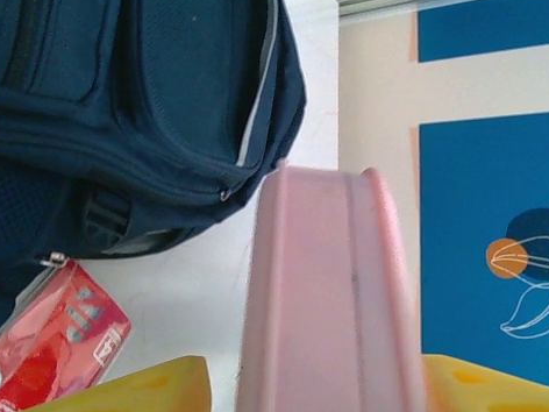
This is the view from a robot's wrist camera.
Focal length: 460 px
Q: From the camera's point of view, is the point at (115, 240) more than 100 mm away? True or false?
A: True.
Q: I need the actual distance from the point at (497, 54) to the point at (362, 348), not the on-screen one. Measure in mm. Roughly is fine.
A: 799 mm.
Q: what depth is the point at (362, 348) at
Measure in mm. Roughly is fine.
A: 72 mm.
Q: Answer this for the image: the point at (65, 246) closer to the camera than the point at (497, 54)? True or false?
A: True.
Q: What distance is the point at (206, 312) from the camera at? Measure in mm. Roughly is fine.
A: 431 mm.
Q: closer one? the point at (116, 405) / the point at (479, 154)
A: The point at (116, 405).
